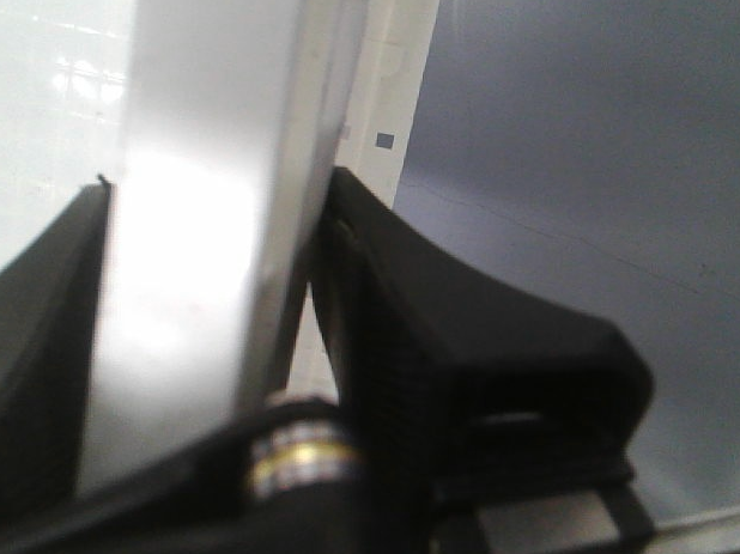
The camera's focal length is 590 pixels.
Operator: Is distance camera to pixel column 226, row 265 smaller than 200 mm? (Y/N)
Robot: Y.
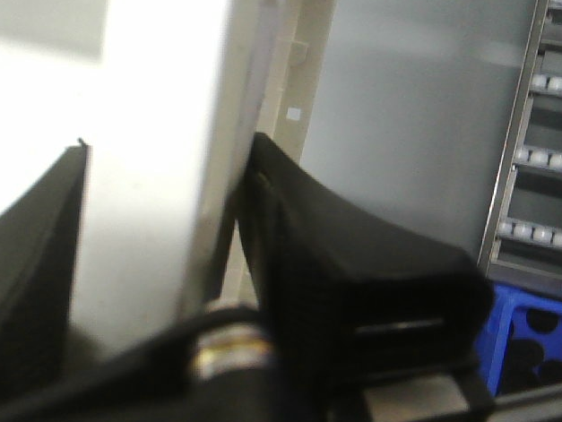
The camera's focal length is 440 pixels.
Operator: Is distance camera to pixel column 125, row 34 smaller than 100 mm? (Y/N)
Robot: Y.
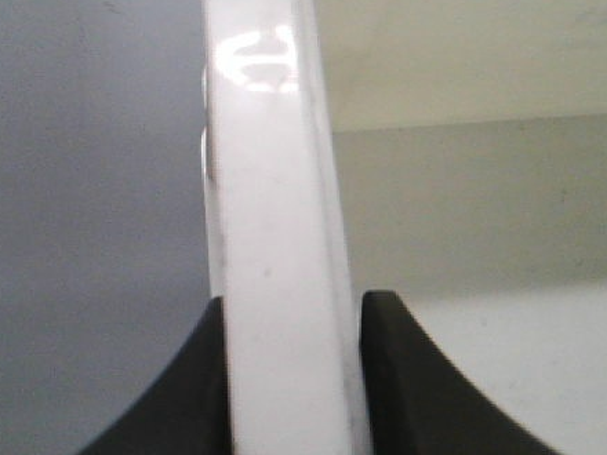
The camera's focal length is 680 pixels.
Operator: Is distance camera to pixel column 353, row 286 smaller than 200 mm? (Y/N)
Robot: N.
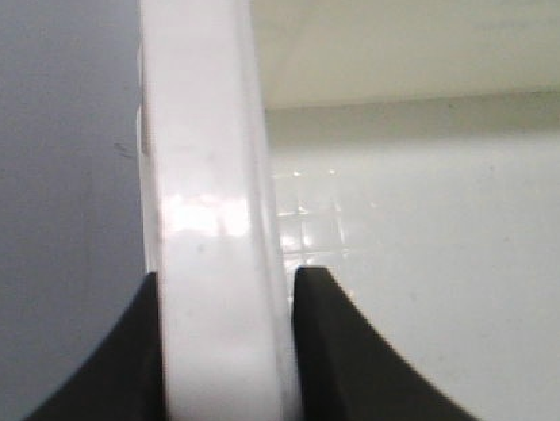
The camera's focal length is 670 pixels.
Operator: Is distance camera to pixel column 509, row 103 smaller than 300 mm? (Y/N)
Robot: N.
